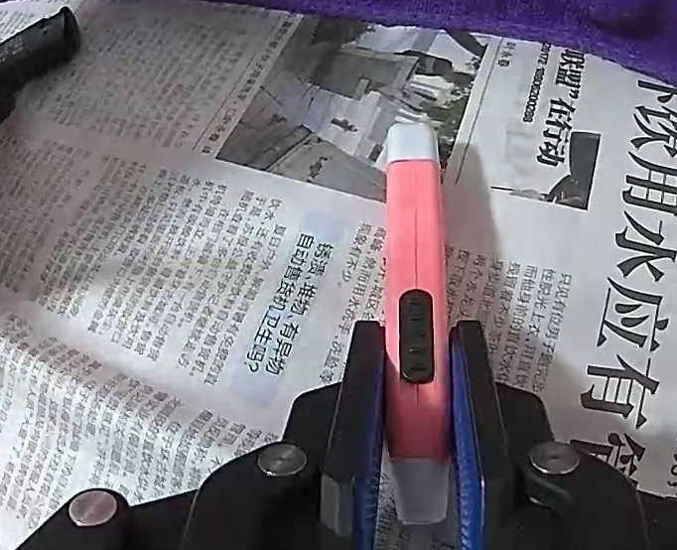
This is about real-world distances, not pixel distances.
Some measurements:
d(the spot at [290, 489], the spot at [102, 439]):
7.0 centimeters
d(the spot at [217, 308], the spot at [63, 189]):
6.7 centimeters
d(the spot at [418, 349], the spot at [322, 67]):
9.6 centimeters
the spot at [290, 489] depth value:
7.9 centimeters
the spot at [322, 67] z distance from camera:
16.9 centimeters
the spot at [4, 197] camera distance:
17.1 centimeters
more remote of the spot at [63, 189] and the spot at [217, 308]:
The spot at [63, 189]
